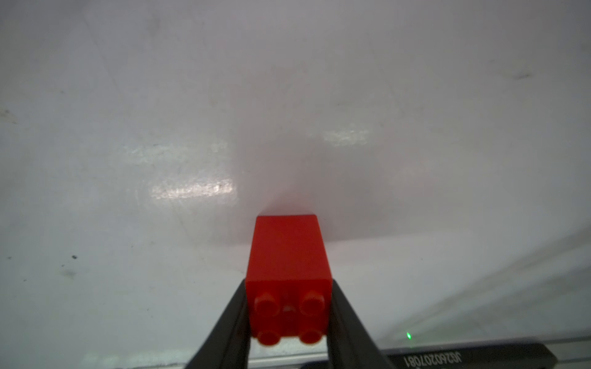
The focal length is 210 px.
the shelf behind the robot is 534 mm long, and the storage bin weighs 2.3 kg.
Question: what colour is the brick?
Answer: bright red

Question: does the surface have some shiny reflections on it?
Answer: yes, there are a few bright glare spots on it.

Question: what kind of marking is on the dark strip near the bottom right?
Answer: it has a row of pale printed characters that look upside down.

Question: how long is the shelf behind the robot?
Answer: 534 mm

Question: Now find how far the spot at column 94, row 302 is from the spot at column 130, row 335. I need it in m.
Answer: ~0.034 metres.

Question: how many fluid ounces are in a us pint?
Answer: there are 16 us fluid ounces in a us pint.

